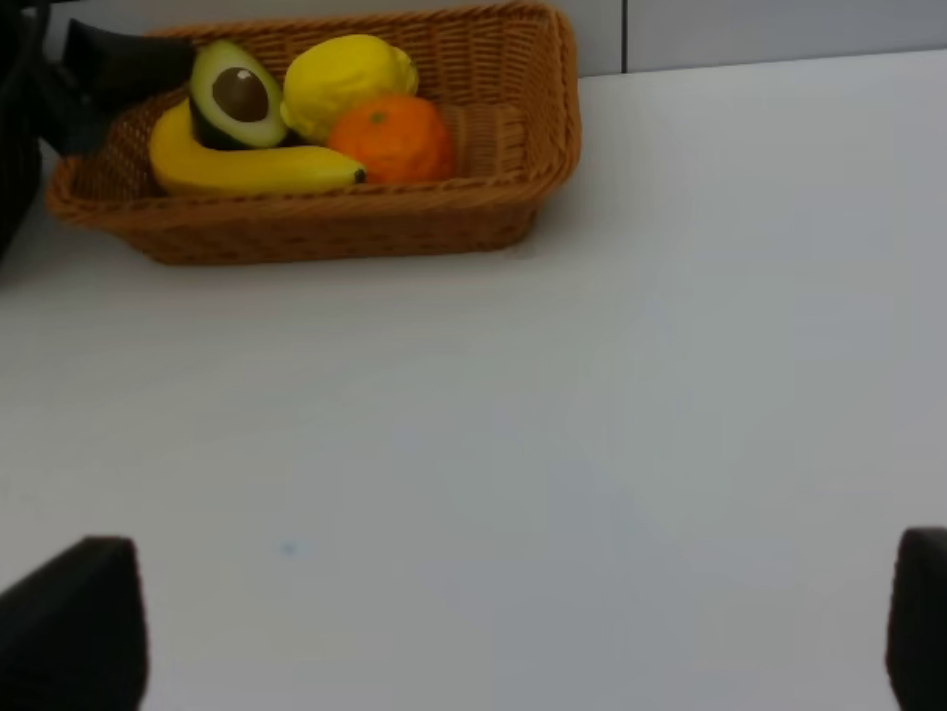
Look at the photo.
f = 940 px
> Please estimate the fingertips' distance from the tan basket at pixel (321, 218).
41 cm
